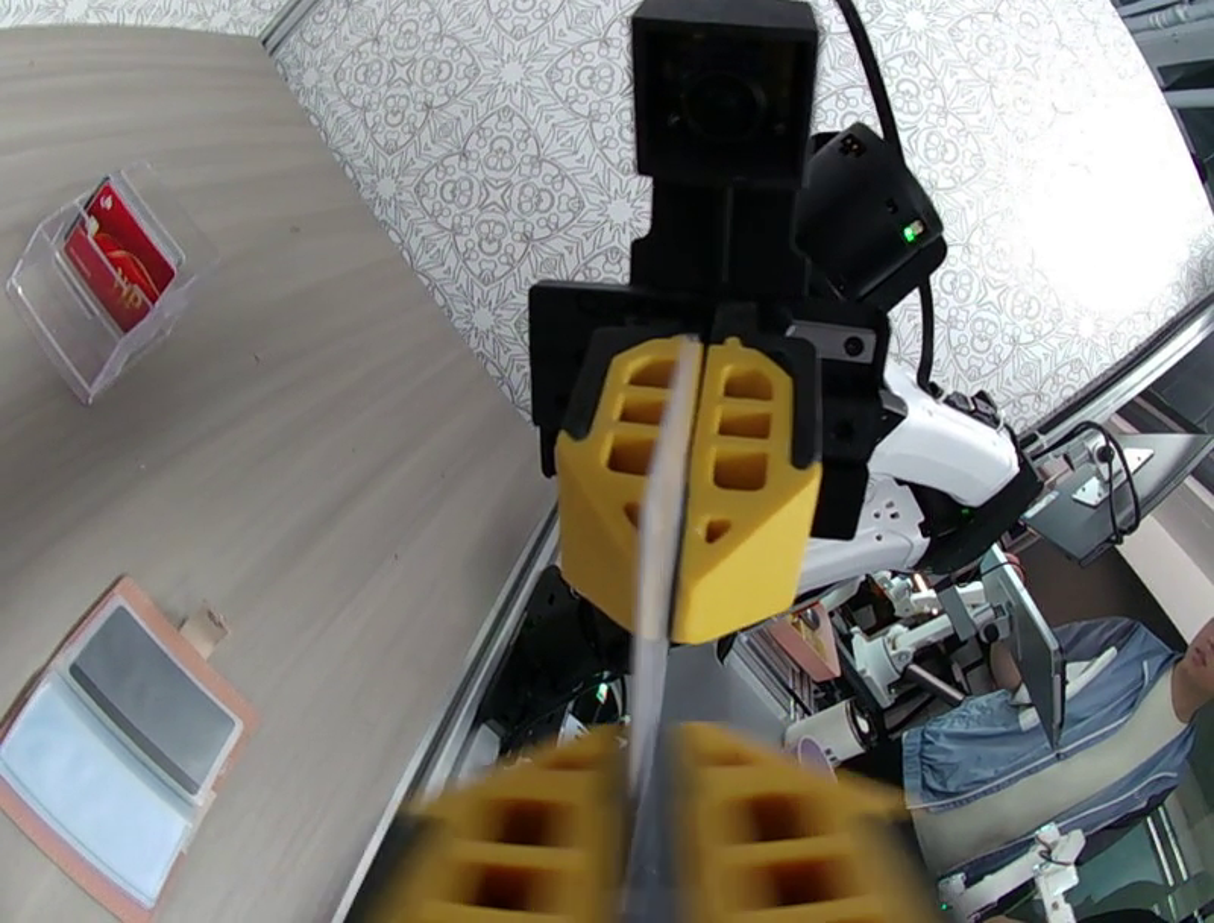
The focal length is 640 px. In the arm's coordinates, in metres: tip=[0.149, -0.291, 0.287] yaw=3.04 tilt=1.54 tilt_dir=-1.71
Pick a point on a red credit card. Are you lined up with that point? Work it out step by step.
Red credit card: pixel (114, 266)
Spot straight below the gripper: (640, 763)
Offset right in the image ~ -0.227 m
Offset up in the image ~ 0.241 m
Image right, in the arm's axes = (cos(yaw), sin(yaw)) = (cos(3.04), sin(3.04)) = (-0.995, 0.101)
Image up, in the arm's axes = (-sin(yaw), cos(yaw)) = (-0.101, -0.995)
Move = offset right * image right + offset up * image up = -0.227 * (-0.995, 0.101) + 0.241 * (-0.101, -0.995) = (0.202, -0.263) m
Goal = tip + move = (0.149, -0.291) + (0.202, -0.263) = (0.351, -0.554) m
Length of the move = sqrt(0.202**2 + (-0.263)**2) = 0.332 m
Lined up (within 0.02 m)? 0.332 >= 0.02, so no
